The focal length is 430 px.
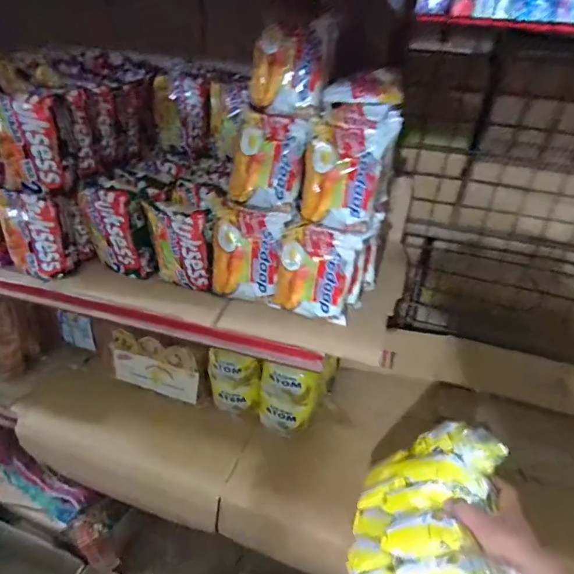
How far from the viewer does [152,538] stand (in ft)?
3.283

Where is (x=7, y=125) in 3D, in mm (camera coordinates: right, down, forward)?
(-348, -202, 534)

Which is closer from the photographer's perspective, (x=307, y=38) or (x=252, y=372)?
(x=307, y=38)

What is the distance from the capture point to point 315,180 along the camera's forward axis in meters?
0.544

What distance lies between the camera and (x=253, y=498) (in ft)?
2.626

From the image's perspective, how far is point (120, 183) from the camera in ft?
2.022

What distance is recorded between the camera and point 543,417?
0.894 metres

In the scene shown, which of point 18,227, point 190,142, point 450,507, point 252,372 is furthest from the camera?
point 252,372

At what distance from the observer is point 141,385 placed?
0.924 meters

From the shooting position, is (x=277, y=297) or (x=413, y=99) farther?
(x=413, y=99)

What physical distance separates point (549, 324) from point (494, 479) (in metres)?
0.443

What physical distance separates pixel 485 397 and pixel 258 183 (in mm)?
687

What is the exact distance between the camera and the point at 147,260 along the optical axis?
2.065 ft

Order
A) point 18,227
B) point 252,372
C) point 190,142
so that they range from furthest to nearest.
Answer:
point 252,372 > point 190,142 > point 18,227

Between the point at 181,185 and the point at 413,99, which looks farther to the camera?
the point at 413,99

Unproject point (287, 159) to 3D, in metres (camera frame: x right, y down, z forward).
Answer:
(0.001, -0.165, 0.552)

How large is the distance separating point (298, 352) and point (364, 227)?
0.181 metres

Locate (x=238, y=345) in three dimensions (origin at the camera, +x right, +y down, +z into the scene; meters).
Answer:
(-0.063, 0.077, 0.560)

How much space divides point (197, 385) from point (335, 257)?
1.665 ft

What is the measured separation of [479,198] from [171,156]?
0.556m

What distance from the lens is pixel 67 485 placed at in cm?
97.0

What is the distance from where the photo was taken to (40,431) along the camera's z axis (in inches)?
35.05

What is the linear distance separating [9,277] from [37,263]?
0.192ft
